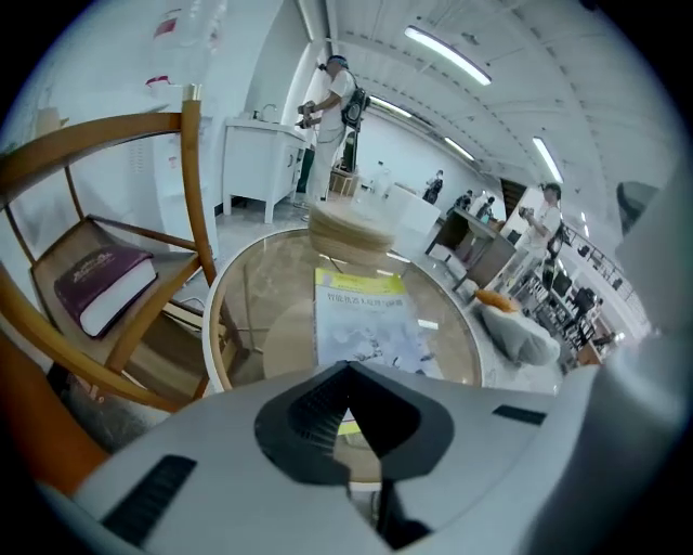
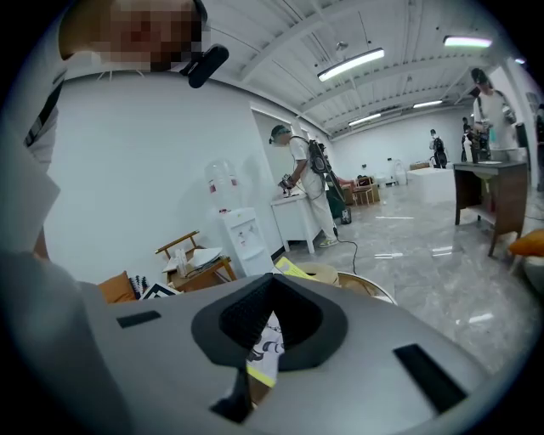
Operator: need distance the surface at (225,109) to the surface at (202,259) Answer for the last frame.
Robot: 6.6 ft
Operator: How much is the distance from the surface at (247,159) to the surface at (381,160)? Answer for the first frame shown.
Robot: 17.0 ft
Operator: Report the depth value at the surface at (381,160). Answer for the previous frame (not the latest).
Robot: 15.4 ft
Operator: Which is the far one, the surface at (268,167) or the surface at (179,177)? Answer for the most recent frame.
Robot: the surface at (268,167)
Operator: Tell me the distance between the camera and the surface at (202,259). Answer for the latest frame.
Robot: 1.8 ft
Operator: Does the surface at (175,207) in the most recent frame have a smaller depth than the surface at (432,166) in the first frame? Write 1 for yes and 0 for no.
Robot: 1
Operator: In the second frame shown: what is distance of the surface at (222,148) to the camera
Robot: 4.7 ft
